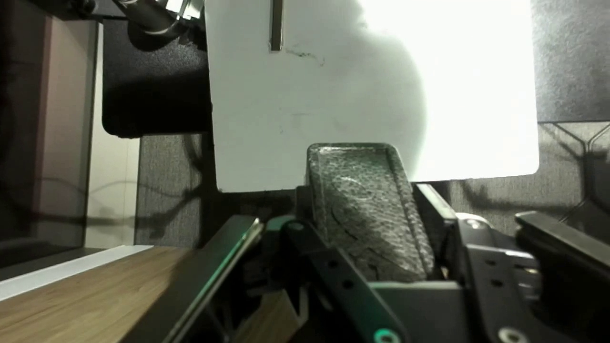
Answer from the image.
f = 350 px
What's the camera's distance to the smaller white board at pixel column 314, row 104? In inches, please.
13.5 inches

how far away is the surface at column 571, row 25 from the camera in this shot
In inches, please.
14.5 inches

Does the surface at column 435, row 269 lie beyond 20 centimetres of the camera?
nope

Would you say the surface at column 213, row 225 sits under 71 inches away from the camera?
yep

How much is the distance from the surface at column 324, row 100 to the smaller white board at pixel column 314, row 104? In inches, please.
0.4 inches

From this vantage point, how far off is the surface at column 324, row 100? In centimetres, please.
34.1 centimetres

